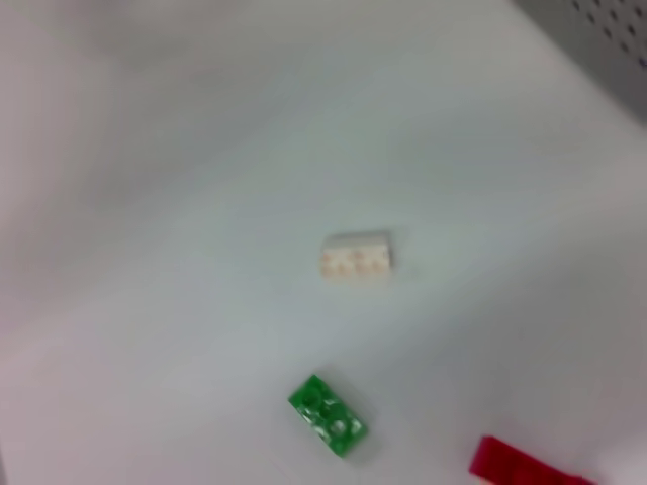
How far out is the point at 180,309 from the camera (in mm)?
293

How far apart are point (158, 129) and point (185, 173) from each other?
3.5cm

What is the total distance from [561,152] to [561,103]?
0.028m

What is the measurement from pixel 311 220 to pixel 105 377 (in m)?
0.121

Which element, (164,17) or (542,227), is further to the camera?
(164,17)

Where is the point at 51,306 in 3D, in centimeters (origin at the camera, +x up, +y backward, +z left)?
(-3.1, -30.8, 13.9)

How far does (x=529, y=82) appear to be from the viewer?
1.016 feet

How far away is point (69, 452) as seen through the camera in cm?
27.6

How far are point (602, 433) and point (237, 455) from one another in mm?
147

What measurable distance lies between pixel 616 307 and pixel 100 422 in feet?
0.754

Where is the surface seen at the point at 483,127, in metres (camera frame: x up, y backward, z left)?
(0.058, -0.304, -0.076)

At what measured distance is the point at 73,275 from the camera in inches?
12.31

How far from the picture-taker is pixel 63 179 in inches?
13.35

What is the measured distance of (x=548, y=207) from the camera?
0.281m

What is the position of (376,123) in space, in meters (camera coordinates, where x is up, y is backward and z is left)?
(0.063, -0.316, -0.024)

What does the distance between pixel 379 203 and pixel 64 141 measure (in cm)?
18.6

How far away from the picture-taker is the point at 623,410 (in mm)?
242

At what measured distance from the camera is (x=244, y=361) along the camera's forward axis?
0.277m

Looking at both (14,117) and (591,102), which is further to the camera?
(14,117)

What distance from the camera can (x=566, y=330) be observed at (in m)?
0.257

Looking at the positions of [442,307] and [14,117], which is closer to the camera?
[442,307]
